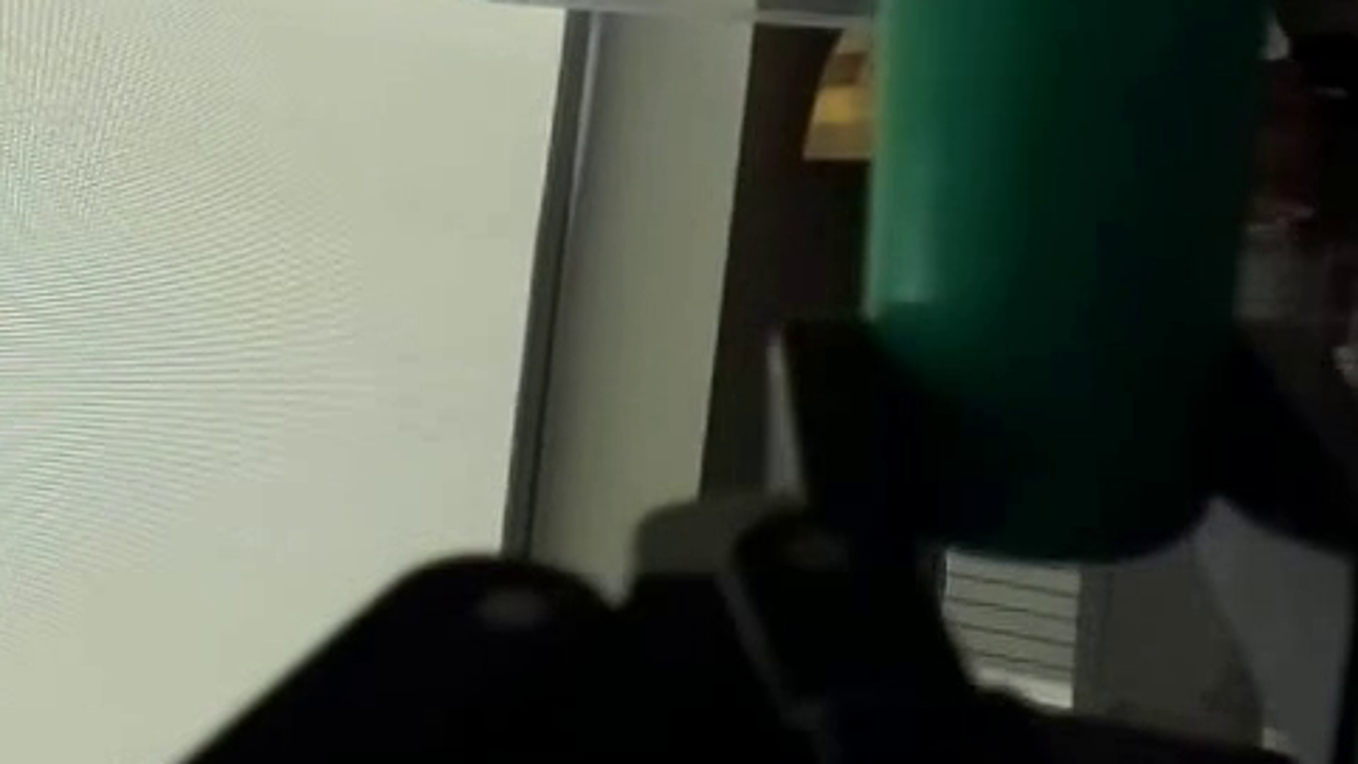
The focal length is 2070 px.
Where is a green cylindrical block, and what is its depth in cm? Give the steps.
Position in the image: (1083, 91)
Endpoints: (875, 126), (1255, 152)
Size in the image = √((1255 - 875)² + (152 - 126)²) = 381 px
Actual size ≈ 2.8 cm
Depth = focal length × actual size / size in the image = 2070 × 2.8 / 381 = 15.2 cm
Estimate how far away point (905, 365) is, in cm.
15.7
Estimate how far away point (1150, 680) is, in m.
1.399
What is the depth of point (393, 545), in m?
1.092
